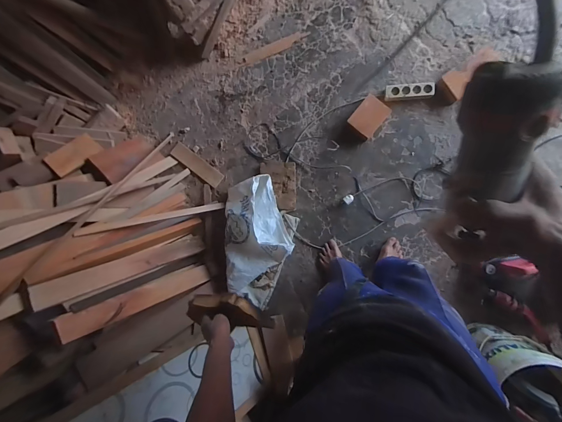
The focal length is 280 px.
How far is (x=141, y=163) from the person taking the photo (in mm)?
1351

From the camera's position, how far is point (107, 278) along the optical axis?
1.044 m

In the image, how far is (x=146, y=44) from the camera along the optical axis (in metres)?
1.392

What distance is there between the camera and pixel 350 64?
1297 mm

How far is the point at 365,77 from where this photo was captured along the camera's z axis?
1.289 metres

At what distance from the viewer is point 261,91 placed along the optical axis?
136.6 centimetres

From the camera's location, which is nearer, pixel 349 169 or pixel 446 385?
pixel 446 385

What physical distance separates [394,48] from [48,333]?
5.682 feet

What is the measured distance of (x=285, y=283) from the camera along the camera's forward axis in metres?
1.365

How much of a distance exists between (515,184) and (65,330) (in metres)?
1.052

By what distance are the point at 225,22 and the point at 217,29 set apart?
6.7 cm

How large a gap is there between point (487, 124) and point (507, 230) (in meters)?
0.115

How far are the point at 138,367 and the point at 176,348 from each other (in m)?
0.139

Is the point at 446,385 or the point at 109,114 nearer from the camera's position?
the point at 446,385

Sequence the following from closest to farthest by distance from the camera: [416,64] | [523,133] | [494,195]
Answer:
[523,133] → [494,195] → [416,64]

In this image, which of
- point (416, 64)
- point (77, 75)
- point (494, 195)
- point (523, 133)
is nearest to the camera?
point (523, 133)

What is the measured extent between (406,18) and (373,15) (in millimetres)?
148

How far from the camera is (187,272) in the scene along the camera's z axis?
1.277 metres

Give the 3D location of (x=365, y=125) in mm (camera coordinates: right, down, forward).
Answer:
(379, -385, 1264)

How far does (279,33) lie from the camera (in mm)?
1367

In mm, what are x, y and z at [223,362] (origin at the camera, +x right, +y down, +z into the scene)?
(-123, 326, 604)

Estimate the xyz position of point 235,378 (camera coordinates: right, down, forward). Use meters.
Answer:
(-0.203, 0.740, 1.244)

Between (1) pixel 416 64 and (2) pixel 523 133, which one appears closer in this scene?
(2) pixel 523 133
